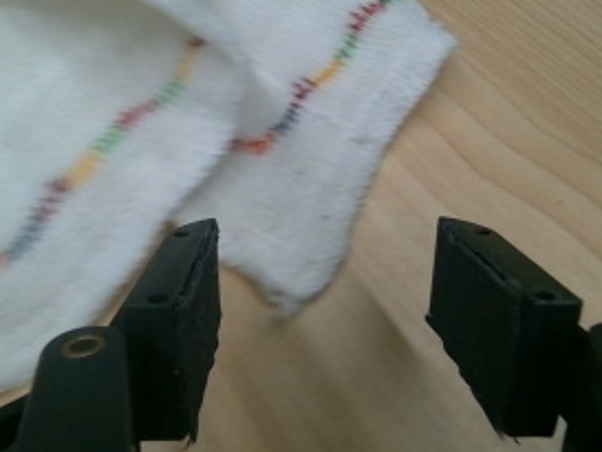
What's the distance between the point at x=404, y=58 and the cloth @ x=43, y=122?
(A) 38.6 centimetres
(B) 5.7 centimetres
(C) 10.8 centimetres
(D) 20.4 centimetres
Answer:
C
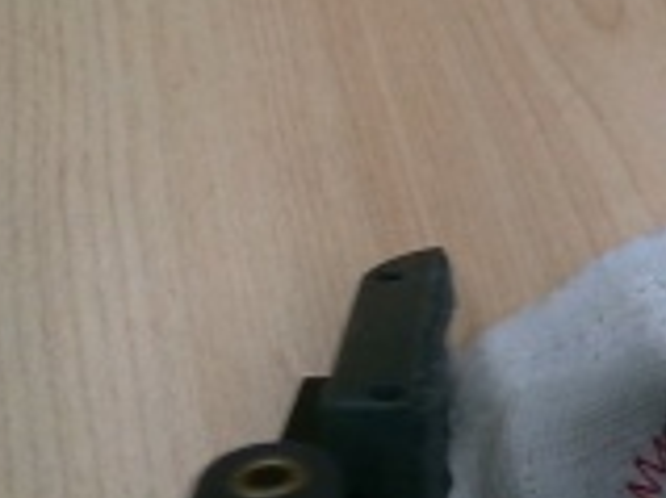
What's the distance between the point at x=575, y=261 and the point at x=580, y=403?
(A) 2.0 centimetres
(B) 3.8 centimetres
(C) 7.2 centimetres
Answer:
A
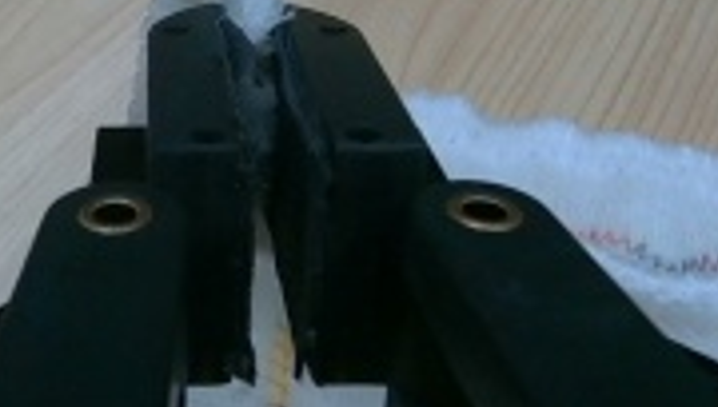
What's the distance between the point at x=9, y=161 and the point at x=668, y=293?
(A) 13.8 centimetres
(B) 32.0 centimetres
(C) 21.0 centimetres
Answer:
A
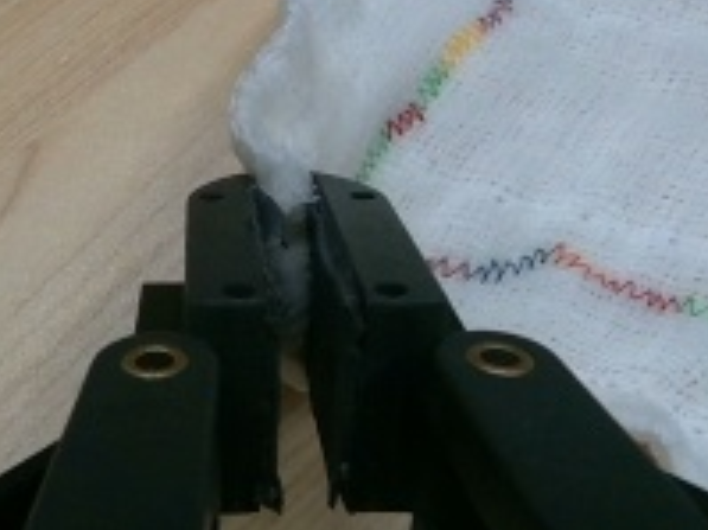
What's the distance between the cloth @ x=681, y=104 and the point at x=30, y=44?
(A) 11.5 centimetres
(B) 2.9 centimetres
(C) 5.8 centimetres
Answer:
A
